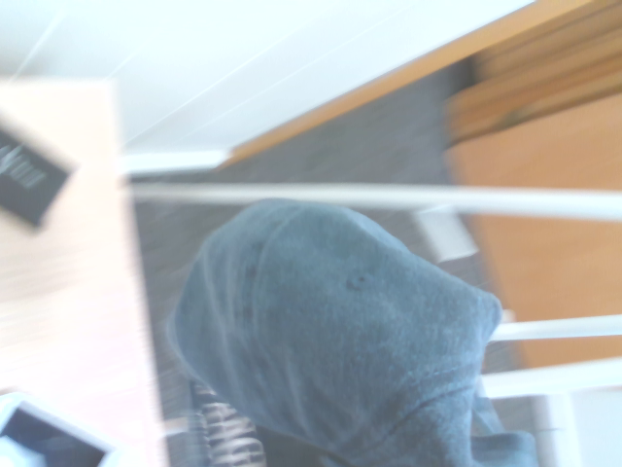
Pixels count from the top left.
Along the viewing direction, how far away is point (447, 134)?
2.043 meters
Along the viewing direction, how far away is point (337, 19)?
0.818 meters
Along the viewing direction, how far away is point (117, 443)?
0.517 meters
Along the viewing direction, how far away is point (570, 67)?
1.659 meters
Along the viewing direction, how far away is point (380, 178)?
1.834 meters
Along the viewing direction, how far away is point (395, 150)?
1.884 meters
